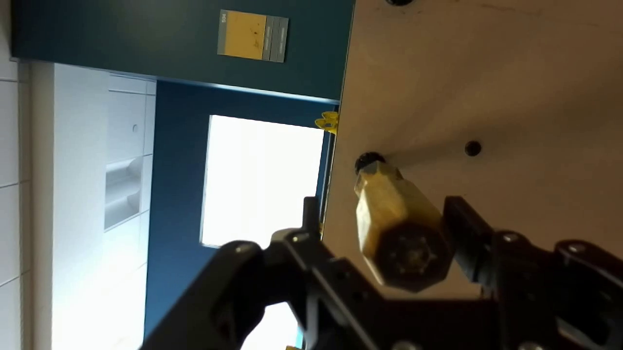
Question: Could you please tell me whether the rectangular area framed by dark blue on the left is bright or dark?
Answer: It is very bright.

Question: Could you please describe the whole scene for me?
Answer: A black gripper reaches in from the bottom, near a faceted, wood-coloured piece with a dark end. Behind it is a tan, wood-like panel with dark round spots. To the left are dark blue surfaces, a glaring white rectangle and a pale background.

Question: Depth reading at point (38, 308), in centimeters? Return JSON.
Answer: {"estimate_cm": 212}

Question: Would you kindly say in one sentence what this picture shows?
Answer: It shows a black gripper close to a faceted, wood-coloured piece in front of a tan panel, with dark blue surfaces to the left.

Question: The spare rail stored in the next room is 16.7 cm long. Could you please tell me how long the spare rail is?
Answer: 16.7 cm

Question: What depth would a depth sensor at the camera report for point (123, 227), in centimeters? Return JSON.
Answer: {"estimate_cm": 270}

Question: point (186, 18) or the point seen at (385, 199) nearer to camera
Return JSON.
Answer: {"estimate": "point seen at (385, 199)"}

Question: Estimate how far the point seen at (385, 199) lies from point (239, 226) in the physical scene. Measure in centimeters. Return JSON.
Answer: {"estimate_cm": 297}

